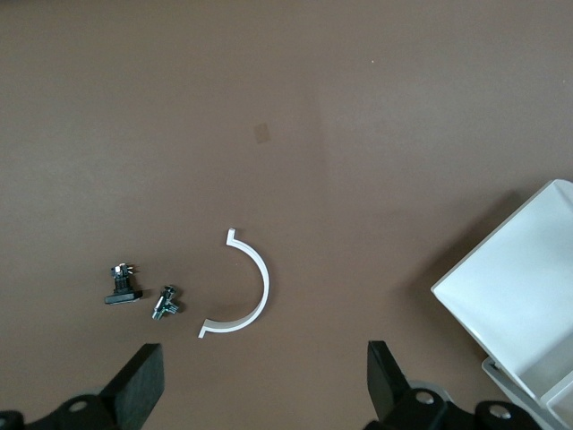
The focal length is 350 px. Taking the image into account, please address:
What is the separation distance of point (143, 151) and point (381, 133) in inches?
15.63

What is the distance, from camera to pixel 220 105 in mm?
567

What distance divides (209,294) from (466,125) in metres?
0.524

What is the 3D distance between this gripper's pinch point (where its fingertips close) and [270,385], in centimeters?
51.9

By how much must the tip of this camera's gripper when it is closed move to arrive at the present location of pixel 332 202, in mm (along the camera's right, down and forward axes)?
(84, -91, 425)

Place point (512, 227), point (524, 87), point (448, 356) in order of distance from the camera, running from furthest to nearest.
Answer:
point (448, 356), point (524, 87), point (512, 227)

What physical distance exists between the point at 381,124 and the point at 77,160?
0.510m

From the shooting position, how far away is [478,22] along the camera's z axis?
22.03 inches

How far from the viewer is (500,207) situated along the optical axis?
1.961 feet

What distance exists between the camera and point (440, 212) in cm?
59.6

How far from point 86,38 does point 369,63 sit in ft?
1.498

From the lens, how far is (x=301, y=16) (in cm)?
55.3

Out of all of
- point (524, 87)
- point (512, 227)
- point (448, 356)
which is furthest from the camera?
point (448, 356)

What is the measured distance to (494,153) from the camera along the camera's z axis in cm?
58.5

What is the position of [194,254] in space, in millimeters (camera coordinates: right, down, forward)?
(-162, 62, 595)

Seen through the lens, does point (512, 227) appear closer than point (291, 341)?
Yes

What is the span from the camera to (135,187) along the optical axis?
58.0 centimetres

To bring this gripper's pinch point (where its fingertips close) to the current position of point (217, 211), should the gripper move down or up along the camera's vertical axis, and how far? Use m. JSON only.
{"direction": "up", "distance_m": 0.074}

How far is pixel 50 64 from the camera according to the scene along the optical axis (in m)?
0.553

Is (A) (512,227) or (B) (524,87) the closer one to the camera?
(A) (512,227)

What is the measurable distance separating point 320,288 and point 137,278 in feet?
1.044

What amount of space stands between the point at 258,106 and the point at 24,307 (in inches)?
20.96

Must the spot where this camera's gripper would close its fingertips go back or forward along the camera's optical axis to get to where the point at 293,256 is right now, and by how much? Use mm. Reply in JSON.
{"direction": "forward", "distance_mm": 434}

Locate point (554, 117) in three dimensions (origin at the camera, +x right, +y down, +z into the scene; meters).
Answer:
(0.447, -0.170, 0.580)

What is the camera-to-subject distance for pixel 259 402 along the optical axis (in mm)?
627

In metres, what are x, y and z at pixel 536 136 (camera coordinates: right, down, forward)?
(0.420, -0.140, 0.583)

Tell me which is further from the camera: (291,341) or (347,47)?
(291,341)
